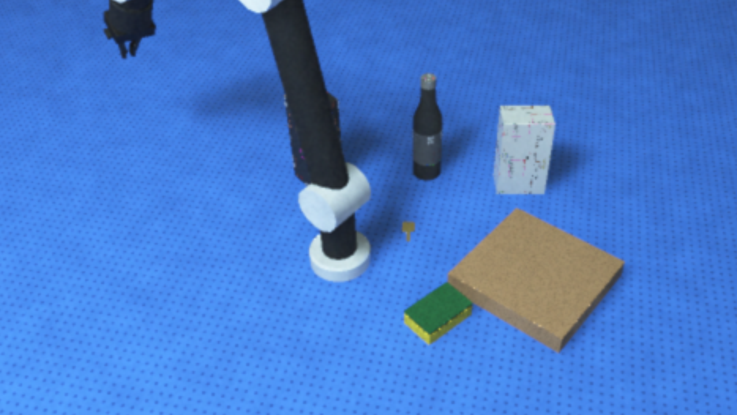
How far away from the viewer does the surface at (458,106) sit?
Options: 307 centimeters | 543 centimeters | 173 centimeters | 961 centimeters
173 centimeters
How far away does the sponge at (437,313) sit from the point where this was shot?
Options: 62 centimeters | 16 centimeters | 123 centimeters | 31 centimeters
123 centimeters
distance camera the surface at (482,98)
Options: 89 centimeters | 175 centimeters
175 centimeters
